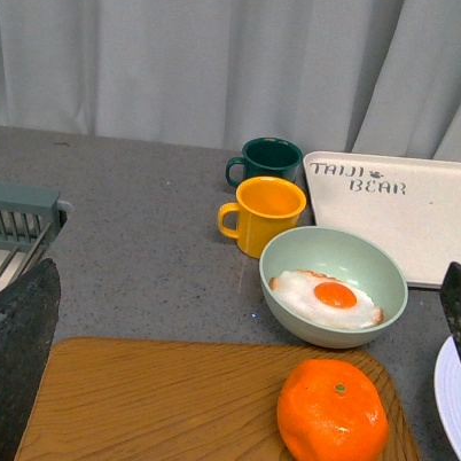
(1) Should the camera swing left or right to carry the plate located at (458, 409) away from the centre of the view?
Solution: Left.
(2) If the camera pans steadily, which direction, right or left, makes the plate located at (458, 409) drop out of view soonest?
Solution: Left.
